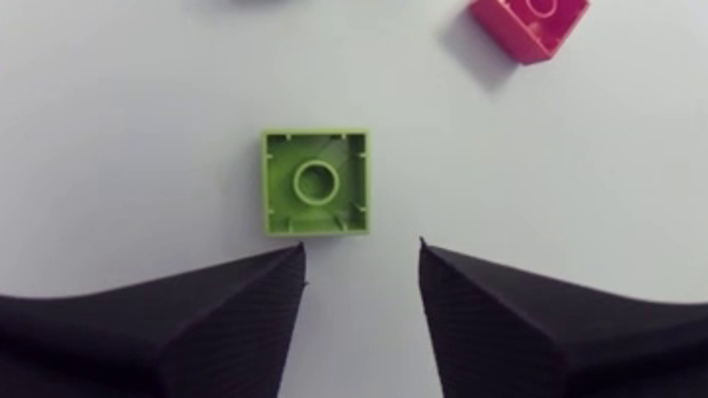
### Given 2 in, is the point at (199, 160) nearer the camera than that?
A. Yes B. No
B. No

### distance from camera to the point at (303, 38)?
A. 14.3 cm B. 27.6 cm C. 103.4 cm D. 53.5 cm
A. 14.3 cm

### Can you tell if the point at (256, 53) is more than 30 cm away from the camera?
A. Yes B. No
B. No

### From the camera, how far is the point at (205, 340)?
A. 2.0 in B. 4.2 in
A. 2.0 in

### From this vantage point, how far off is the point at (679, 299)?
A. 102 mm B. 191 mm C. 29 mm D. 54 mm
B. 191 mm

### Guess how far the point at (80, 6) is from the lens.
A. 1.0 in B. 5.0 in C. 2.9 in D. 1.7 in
B. 5.0 in

